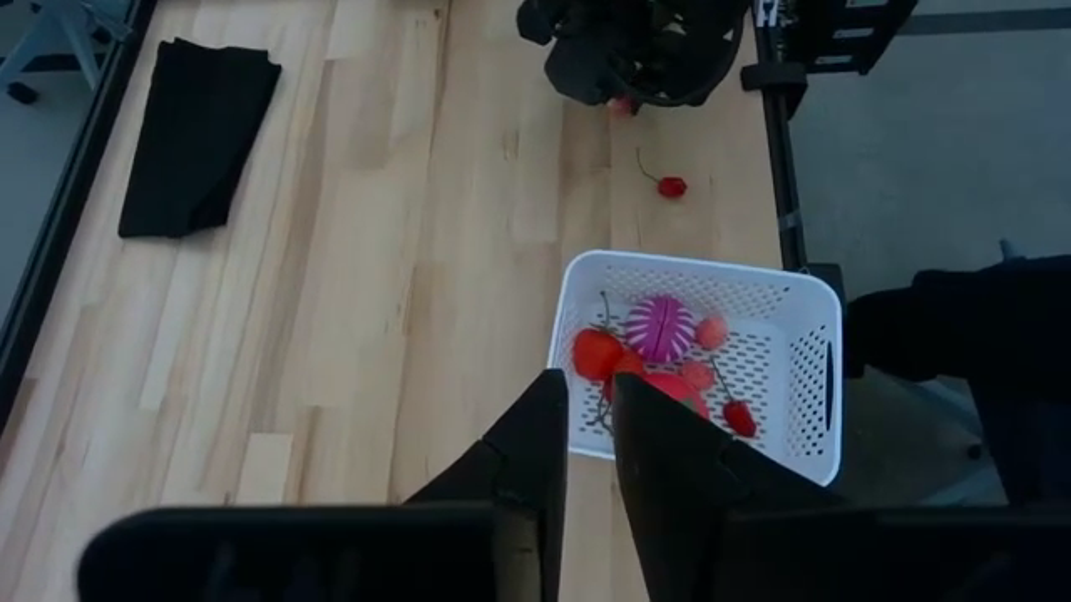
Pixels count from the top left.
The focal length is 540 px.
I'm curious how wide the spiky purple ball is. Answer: 54 mm
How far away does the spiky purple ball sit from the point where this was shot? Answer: 426 mm
